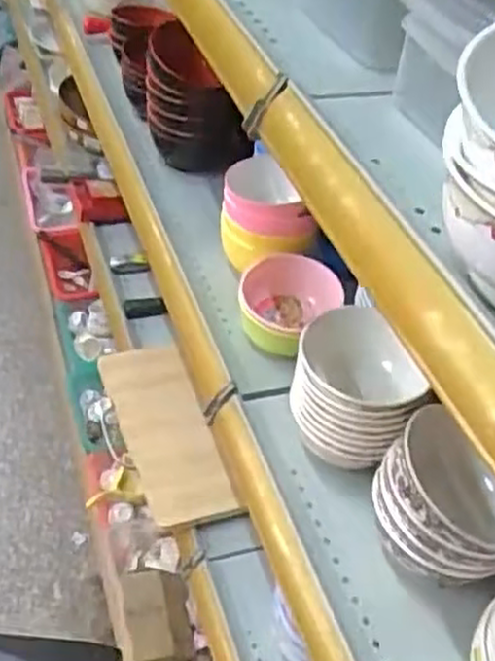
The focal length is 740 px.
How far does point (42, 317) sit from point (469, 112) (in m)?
1.794

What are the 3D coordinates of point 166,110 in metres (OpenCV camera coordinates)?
(-0.103, -0.281, 0.930)

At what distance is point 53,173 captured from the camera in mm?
1467

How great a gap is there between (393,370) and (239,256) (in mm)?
221

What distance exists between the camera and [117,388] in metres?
1.114

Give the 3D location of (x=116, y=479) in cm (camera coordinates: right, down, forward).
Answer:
(-27.1, 30.4, 152.3)

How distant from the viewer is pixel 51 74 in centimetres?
169.2

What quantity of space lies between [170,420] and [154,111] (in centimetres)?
44.9

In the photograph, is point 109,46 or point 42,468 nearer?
point 109,46

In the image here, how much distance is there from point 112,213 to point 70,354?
1.665 ft

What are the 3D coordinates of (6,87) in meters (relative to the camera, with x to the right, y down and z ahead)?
(-0.826, -0.834, 2.449)

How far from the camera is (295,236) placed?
2.580ft

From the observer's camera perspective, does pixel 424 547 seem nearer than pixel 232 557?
Yes

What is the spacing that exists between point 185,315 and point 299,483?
0.728 feet

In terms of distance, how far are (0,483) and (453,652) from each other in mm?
1364

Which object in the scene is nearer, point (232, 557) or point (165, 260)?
point (165, 260)

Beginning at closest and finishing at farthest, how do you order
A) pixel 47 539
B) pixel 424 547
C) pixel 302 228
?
pixel 424 547, pixel 302 228, pixel 47 539

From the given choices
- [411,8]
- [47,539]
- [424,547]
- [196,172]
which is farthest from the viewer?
[47,539]

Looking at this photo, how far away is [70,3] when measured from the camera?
1233 mm

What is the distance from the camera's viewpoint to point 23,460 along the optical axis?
1.770m

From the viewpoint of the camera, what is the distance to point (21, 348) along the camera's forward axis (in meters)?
1.984

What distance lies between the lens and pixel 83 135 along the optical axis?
1501mm

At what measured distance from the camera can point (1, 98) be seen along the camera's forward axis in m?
2.470
